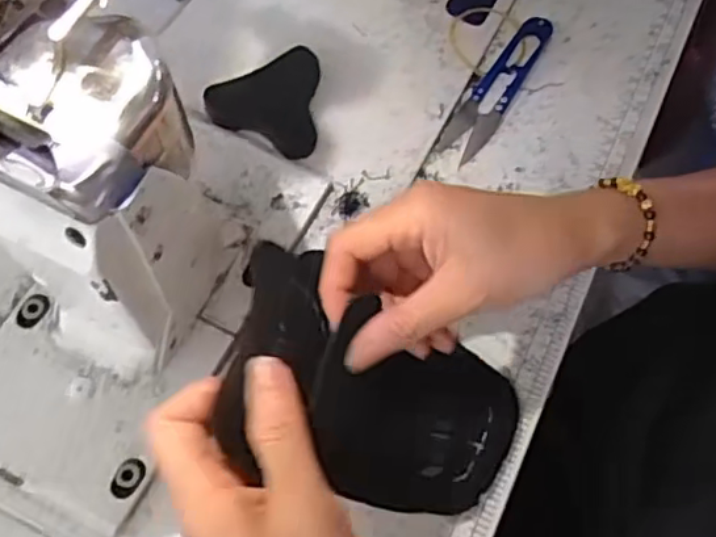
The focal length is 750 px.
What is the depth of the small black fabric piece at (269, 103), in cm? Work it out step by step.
Edges: (203, 94), (315, 94)
Physical size ≈ 6.7 cm
Size in the image = 315 - 203 = 112 px
Distance = focal length × physical size / size in the image = 750 × 6.7 / 112 = 44.9 cm
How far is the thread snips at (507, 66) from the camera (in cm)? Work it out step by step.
Edges: (543, 17), (438, 153)
Physical size ≈ 11.0 cm
Size in the image = √((543 - 438)² + (153 - 17)²) = 172 px
Distance = focal length × physical size / size in the image = 750 × 11.0 / 172 = 48.0 cm
